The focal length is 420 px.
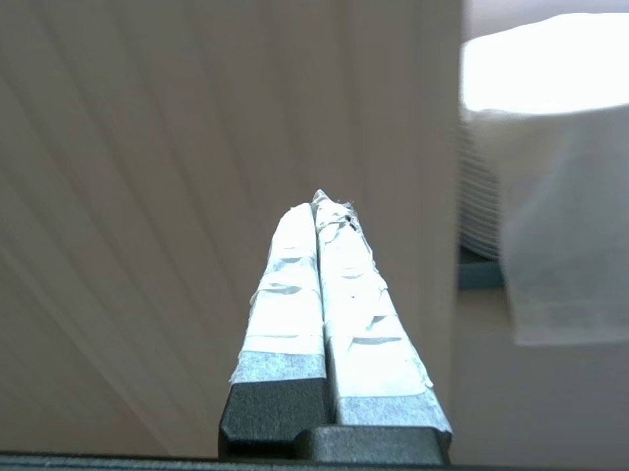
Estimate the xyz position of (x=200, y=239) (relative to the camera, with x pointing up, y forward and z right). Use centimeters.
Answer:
(-0.4, 41.2, -11.3)

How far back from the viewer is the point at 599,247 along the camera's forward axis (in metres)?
0.470

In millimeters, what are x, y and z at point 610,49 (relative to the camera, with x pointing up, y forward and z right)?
(205, 484, 324)

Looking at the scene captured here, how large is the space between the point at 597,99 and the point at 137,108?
424 mm

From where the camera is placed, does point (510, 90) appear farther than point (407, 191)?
Yes

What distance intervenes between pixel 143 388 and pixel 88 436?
9.72 inches

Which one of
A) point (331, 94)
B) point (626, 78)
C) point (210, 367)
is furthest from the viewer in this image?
point (210, 367)

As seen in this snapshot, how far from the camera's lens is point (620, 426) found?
0.597m

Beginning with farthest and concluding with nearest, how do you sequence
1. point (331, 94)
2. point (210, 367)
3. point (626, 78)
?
point (210, 367)
point (626, 78)
point (331, 94)

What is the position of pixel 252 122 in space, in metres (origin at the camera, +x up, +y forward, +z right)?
(0.090, 0.331, -0.049)

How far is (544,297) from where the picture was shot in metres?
0.495

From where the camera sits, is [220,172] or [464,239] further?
[464,239]

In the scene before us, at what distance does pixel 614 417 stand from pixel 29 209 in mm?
760

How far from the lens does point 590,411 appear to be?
58.0 centimetres

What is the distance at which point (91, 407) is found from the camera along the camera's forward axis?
66.4 cm

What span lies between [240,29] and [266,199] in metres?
0.142

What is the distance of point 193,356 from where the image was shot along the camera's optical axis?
0.542 metres

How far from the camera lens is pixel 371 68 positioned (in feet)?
0.993

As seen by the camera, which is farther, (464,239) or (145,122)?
(464,239)

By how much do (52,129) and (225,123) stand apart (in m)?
0.154

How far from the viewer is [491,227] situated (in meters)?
0.488

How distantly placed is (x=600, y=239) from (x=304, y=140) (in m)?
0.346

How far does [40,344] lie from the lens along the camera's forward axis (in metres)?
0.555
